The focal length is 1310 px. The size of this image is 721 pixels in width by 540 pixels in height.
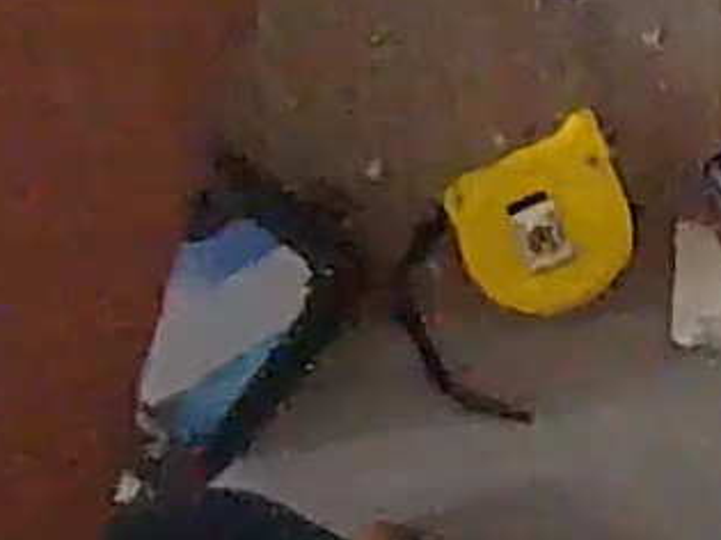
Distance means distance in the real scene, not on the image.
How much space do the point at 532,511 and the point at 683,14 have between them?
0.786ft

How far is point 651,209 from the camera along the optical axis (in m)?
0.601

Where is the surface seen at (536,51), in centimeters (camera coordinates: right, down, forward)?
(8.1, -10.1, 60.3)

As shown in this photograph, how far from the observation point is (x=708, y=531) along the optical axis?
584mm

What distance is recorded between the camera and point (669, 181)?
598 mm

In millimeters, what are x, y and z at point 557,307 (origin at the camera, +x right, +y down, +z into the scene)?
(88, 17, 584)

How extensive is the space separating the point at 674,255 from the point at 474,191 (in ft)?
0.335

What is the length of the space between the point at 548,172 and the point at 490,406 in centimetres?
11.3

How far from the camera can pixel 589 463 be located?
600 mm

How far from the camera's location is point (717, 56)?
59.0 centimetres

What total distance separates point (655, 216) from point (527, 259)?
7.0 cm

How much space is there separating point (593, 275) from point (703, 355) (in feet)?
0.226

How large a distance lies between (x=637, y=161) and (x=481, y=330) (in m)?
0.107

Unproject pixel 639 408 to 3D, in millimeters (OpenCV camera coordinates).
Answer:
(130, 65, 600)

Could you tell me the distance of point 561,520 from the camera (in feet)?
1.960

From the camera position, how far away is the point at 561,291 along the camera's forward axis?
581 millimetres

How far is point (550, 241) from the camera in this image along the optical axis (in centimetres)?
57.7

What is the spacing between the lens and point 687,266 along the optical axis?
1.965 feet
